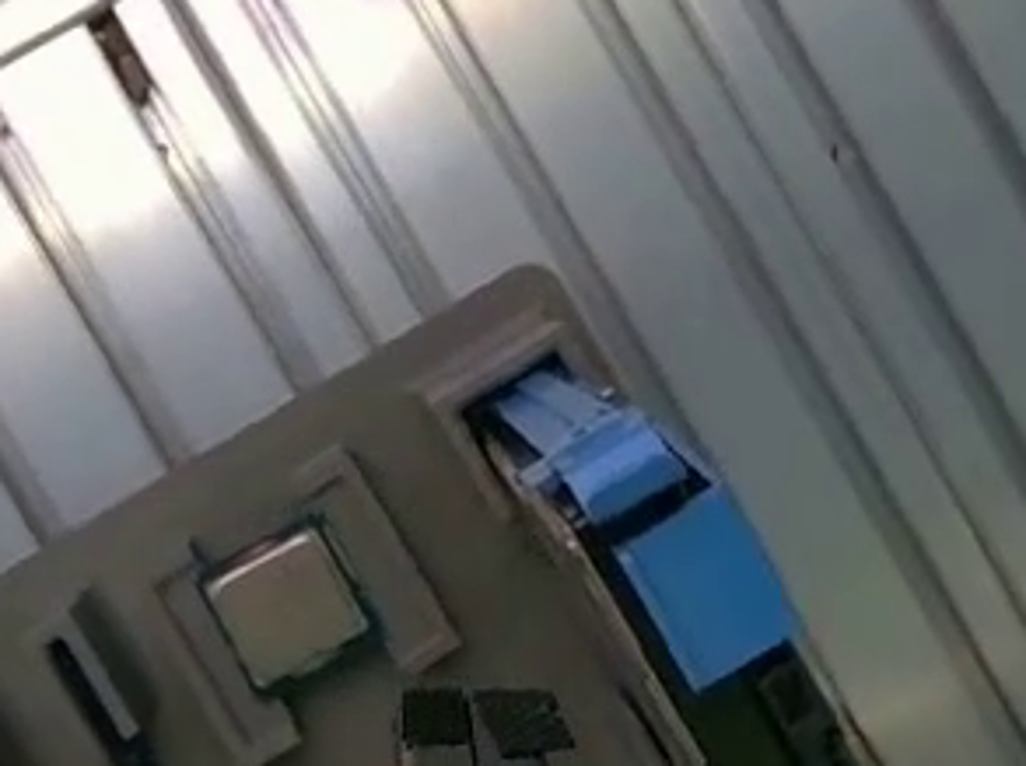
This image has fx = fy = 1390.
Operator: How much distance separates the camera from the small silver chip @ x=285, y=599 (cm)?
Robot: 35.2 cm
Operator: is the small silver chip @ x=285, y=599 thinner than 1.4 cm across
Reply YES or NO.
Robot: NO
